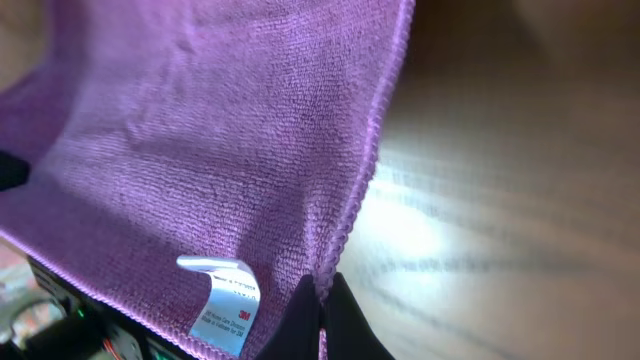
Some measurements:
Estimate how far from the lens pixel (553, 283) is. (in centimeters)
13.7 cm
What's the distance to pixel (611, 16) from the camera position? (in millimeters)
102 mm
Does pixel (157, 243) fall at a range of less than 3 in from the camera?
no
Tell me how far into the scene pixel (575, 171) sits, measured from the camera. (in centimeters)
12.0 cm
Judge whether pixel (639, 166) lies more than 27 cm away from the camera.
no
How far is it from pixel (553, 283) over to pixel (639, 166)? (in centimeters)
5.7 cm
